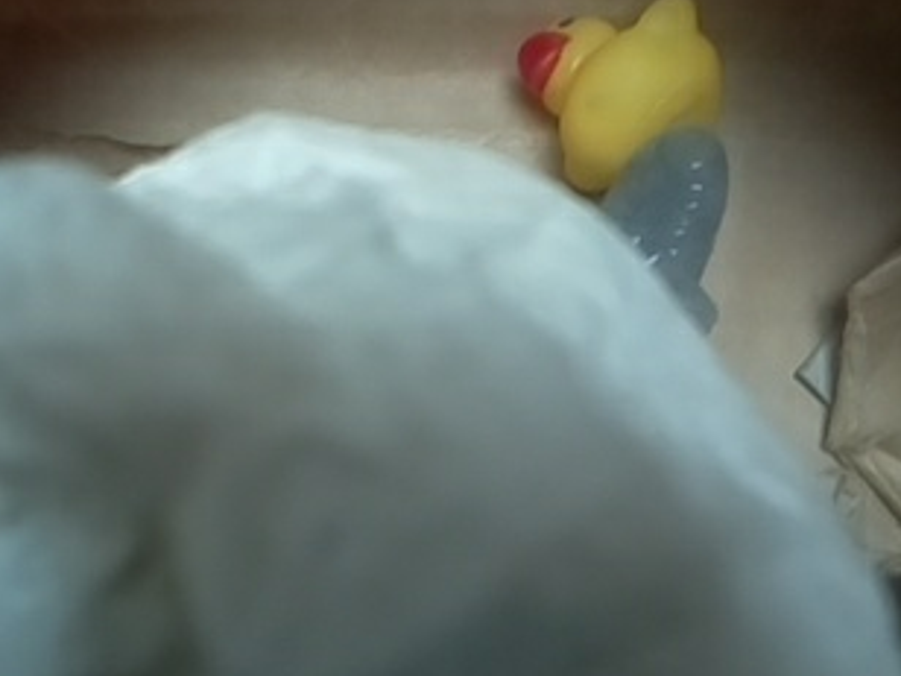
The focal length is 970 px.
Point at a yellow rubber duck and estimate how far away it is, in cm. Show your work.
Location: (621, 89)
Endpoints: (561, 116), (712, 47)
Apparent size = sqrt((712 - 561)^2 + (116 - 47)^2) = 166 px
Real size ≈ 2.8 cm
Distance from the camera = focal length * real size / apparent size = 970 * 2.8 / 166 = 16.4 cm
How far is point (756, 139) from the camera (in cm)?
17.6
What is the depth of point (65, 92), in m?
0.176
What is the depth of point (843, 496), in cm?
17.0
